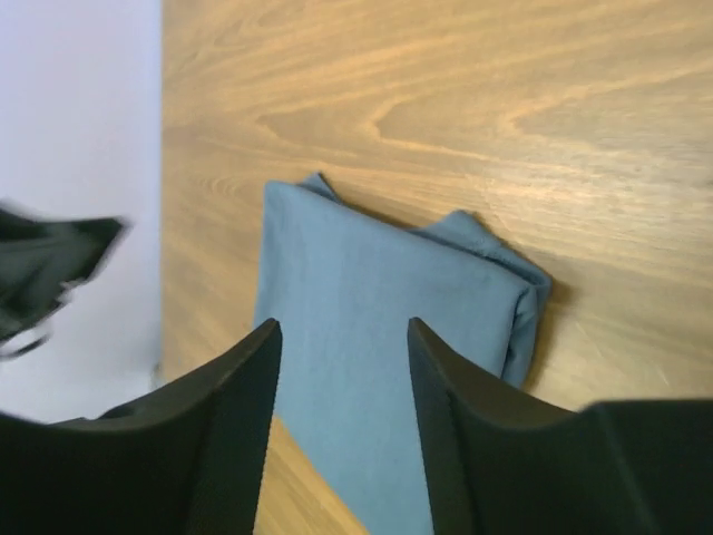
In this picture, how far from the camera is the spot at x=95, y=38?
In camera coordinates, the spot at x=95, y=38 has a depth of 63.3 centimetres.

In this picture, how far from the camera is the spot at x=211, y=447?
In camera coordinates, the spot at x=211, y=447 has a depth of 8.0 centimetres.

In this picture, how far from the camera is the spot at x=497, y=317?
In camera coordinates, the spot at x=497, y=317 has a depth of 21.2 centimetres.

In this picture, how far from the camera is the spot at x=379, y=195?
In camera coordinates, the spot at x=379, y=195 has a depth of 30.0 centimetres.

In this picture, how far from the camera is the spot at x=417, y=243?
In camera coordinates, the spot at x=417, y=243 has a depth of 25.5 centimetres.

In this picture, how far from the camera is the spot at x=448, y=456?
In camera coordinates, the spot at x=448, y=456 has a depth of 8.0 centimetres.

